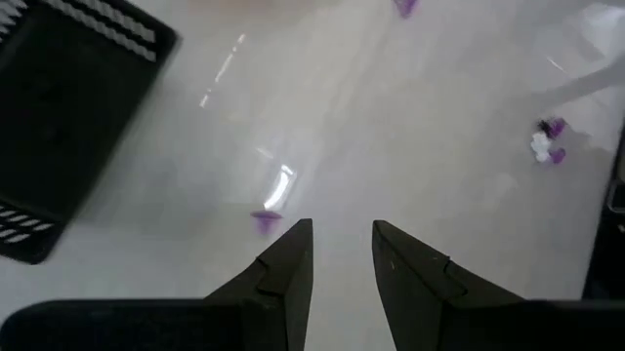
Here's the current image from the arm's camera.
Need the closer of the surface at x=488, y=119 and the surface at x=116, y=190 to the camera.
The surface at x=116, y=190
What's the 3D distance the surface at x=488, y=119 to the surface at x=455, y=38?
About 9.7 cm
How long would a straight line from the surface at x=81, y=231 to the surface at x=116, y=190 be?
About 3.6 cm
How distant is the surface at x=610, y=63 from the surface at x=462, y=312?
About 57.4 cm
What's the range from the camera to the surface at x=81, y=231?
About 22.1 cm
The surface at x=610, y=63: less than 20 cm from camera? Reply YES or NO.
NO
